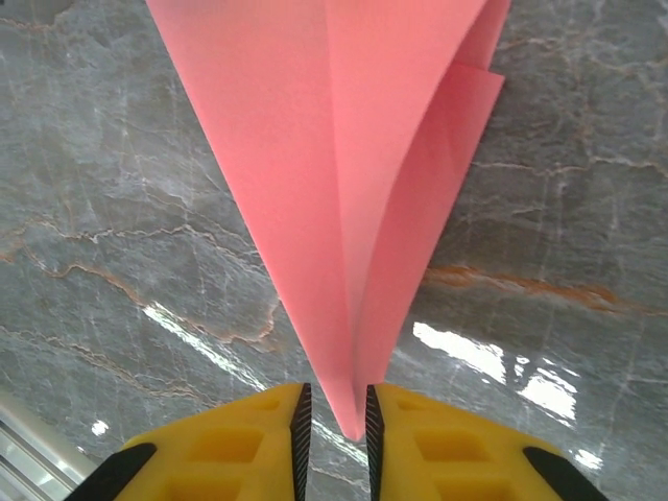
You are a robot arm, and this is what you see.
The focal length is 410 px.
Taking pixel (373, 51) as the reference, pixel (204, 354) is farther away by 6.0 cm.
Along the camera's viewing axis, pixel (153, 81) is 13.0 cm out.
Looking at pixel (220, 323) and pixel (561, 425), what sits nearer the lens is pixel (561, 425).
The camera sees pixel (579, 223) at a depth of 9.4 cm.
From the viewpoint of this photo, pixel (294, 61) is 10.3 cm away.
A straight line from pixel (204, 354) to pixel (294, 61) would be 10.9 cm long.
